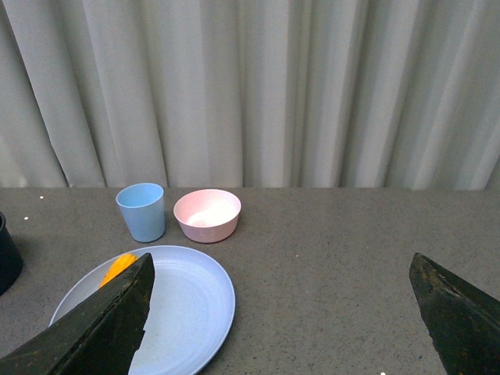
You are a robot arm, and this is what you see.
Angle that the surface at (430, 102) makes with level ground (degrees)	90 degrees
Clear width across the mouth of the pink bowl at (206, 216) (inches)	4.7 inches
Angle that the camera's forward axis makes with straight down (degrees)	61 degrees
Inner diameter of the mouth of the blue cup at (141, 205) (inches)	3.0 inches
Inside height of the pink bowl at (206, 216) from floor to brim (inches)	1.7 inches
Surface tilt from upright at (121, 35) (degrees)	3 degrees
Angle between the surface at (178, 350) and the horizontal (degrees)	3 degrees
